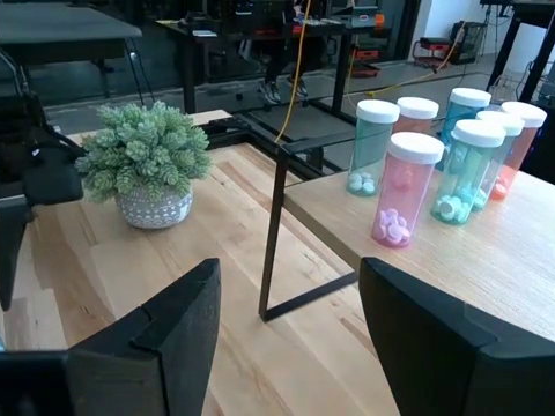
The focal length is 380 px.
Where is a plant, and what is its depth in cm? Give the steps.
Position in the image: (146, 155)
Edges: (82, 157), (206, 147)
Size in pixels = √((206 - 82)² + (157 - 147)²) = 124 px
Physical size ≈ 13.7 cm
Depth = focal length × physical size / size in pixels = 380 × 13.7 / 124 = 42.0 cm
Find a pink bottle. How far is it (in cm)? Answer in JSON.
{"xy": [413, 149], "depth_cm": 18.0}
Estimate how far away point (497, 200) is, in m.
0.268
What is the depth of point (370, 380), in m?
0.305
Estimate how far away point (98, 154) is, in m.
0.400
